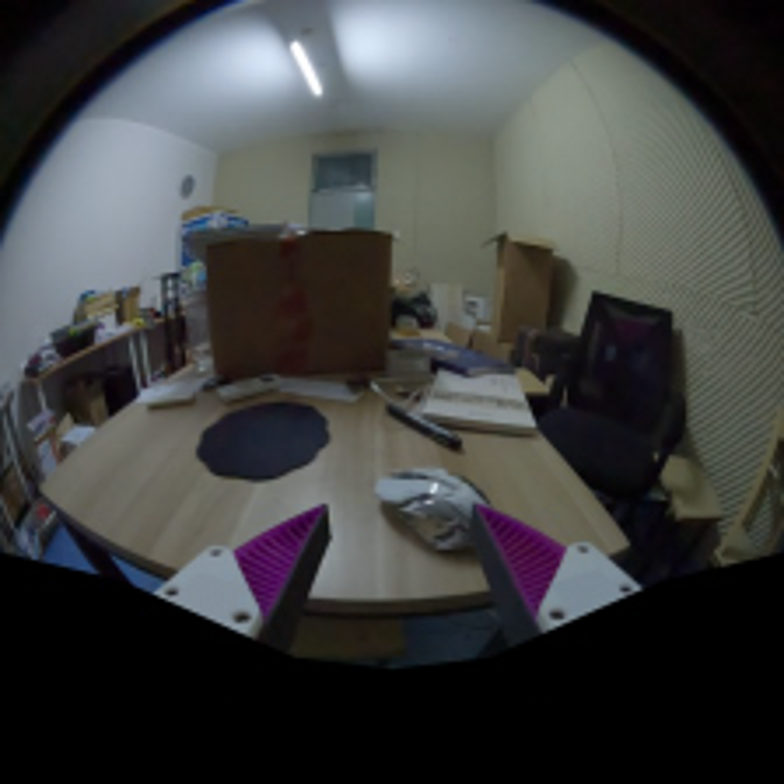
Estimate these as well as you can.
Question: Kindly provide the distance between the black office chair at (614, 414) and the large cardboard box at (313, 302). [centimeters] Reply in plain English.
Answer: It comes to 118.2 cm.

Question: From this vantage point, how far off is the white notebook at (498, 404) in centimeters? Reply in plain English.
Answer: It's about 49.1 cm away.

